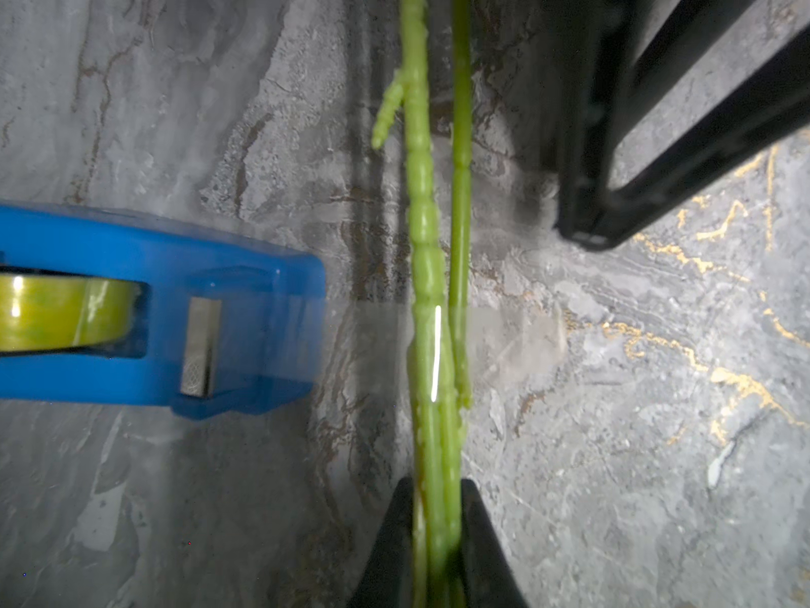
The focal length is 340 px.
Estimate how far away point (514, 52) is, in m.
0.11
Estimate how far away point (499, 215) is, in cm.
11.3
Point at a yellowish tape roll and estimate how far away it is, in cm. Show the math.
Position in the image: (46, 300)
Endpoints: (49, 349), (51, 275)
Apparent size = √((51 - 49)² + (349 - 275)²) = 74 px
Actual size ≈ 1.8 cm
Depth = focal length · actual size / apparent size = 340 · 1.8 / 74 = 8.3 cm
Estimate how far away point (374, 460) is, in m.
0.13
